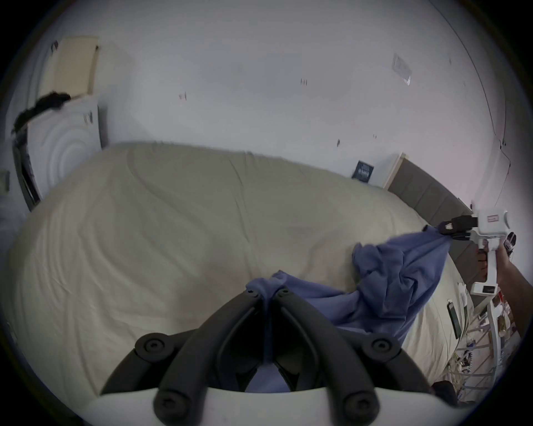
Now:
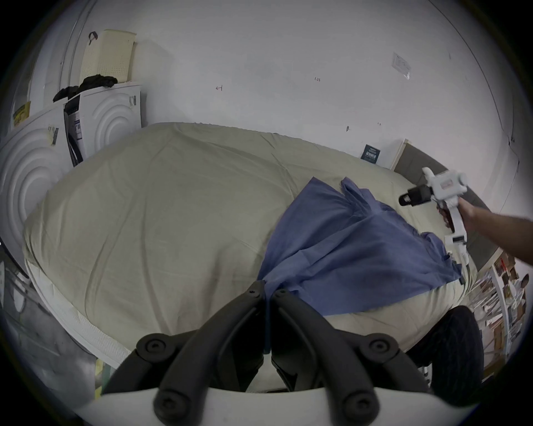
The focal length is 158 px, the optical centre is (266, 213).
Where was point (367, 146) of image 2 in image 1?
[360, 163]
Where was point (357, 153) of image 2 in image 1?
[348, 172]
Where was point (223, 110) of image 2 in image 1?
[188, 124]
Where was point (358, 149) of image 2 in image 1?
[349, 167]
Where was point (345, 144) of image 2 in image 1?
[333, 161]
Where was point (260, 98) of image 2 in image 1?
[232, 108]
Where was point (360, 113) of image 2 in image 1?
[354, 124]
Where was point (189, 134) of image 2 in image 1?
[135, 167]
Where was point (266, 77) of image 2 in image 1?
[240, 82]
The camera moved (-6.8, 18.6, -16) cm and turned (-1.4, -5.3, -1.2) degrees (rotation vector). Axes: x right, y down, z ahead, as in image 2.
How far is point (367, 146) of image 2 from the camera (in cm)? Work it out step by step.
In image 1: (360, 163)
Lens distortion: too large to triangulate
Estimated depth ≈ 108.3 cm
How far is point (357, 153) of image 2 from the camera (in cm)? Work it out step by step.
In image 1: (348, 172)
Lens distortion: too large to triangulate
Estimated depth ≈ 113.0 cm
